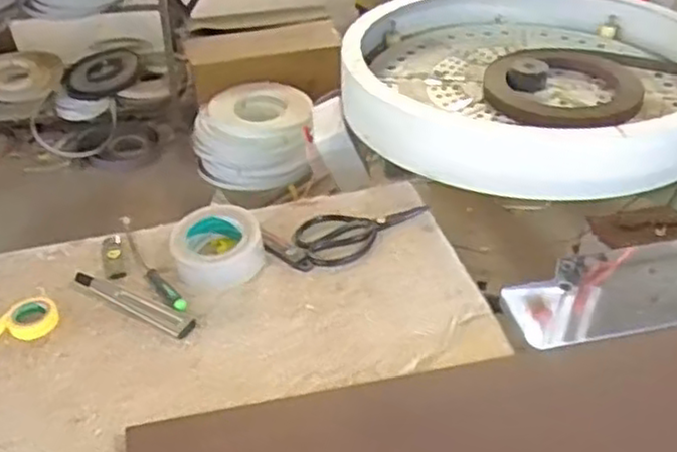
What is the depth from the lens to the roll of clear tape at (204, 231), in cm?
95.3
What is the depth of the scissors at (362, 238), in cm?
99.8
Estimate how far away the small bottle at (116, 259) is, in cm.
97.7
